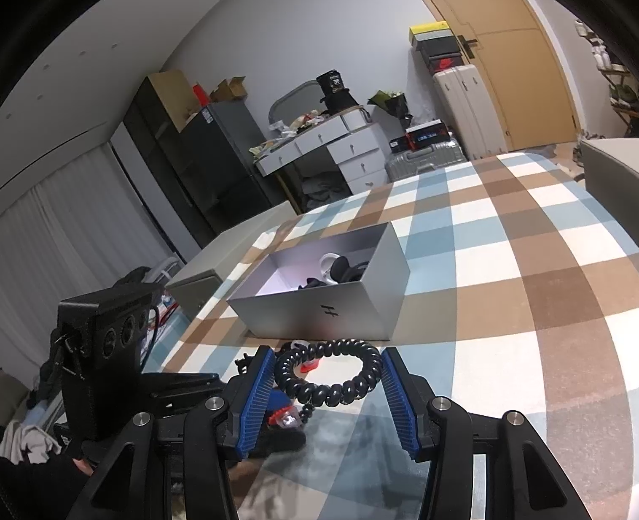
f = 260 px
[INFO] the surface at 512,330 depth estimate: 14 cm
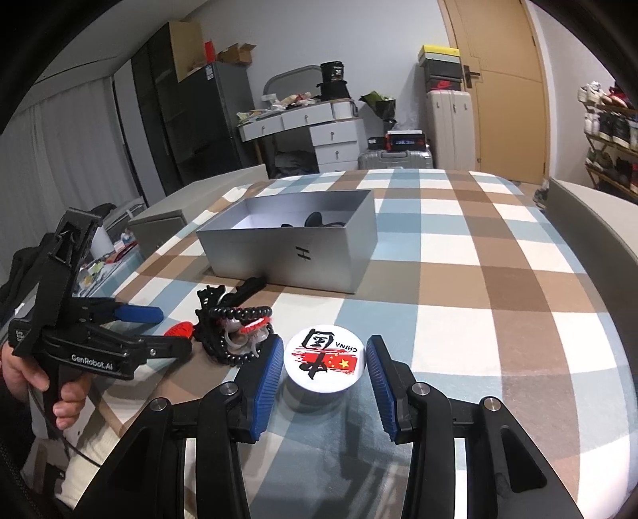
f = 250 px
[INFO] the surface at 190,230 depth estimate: 47 cm
